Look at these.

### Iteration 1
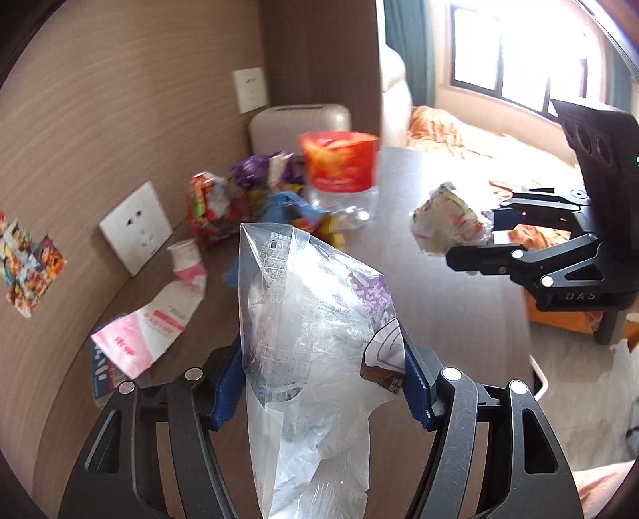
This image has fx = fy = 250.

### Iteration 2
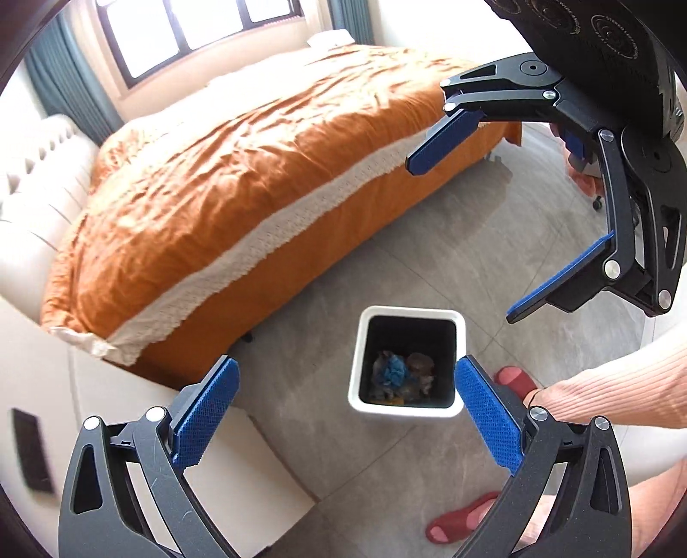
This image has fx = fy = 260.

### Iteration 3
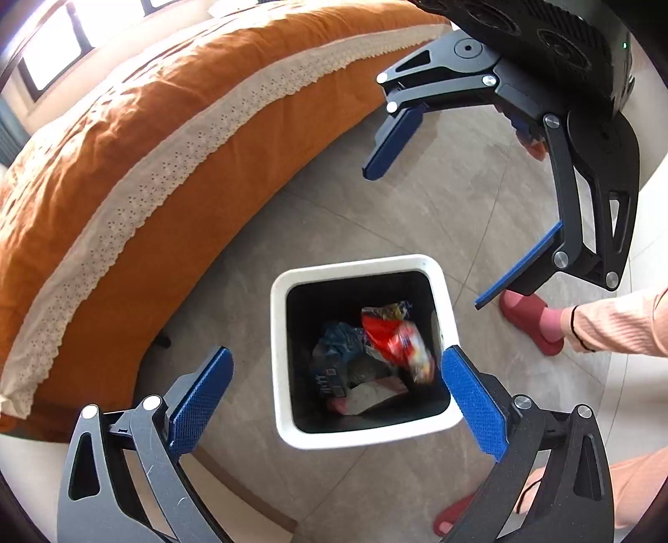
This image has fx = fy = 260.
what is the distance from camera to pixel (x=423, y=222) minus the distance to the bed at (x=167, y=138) 404 millimeters
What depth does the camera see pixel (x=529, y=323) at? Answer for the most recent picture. 492 millimeters
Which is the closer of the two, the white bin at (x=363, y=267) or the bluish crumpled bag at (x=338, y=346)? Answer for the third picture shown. the white bin
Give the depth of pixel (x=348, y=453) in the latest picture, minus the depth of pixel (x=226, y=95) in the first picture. 149 millimeters
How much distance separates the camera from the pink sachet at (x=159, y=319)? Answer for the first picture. 182 millimeters
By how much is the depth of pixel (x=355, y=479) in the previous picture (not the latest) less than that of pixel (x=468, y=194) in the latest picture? 124 millimeters
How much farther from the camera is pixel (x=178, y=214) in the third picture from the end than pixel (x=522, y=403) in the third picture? 239 millimeters
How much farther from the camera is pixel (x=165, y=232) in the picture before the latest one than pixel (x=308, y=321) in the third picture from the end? 340 millimeters
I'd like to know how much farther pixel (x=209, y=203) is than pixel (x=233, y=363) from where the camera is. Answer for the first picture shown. 134 millimeters
